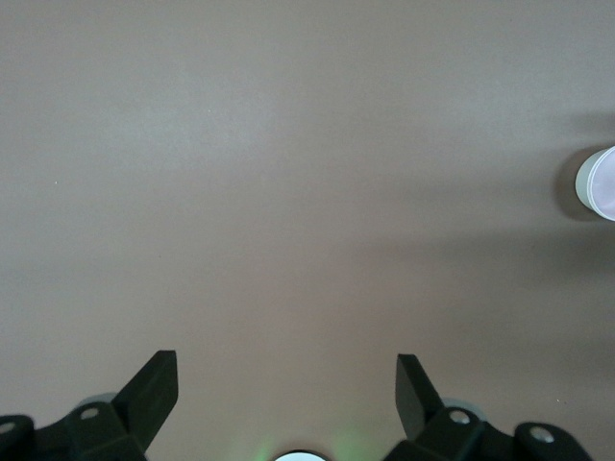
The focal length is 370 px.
Along the camera's viewing axis, the spot at (81, 139) is 59.6 centimetres out.
In this image, the depth of the spot at (243, 287) is roughly 63.9 centimetres.
The actual distance between the spot at (537, 256) and the spot at (371, 345) is close to 31.6 centimetres.
In camera coordinates, the spot at (371, 345) has a depth of 65.4 centimetres.
Relative to the camera, the spot at (352, 404) is deeper than the spot at (105, 47) by 11.2 centimetres.
The distance from the spot at (81, 139) to the spot at (476, 245) is 66.7 centimetres.
From where the picture was taken, the spot at (537, 256) is about 61.6 centimetres away.
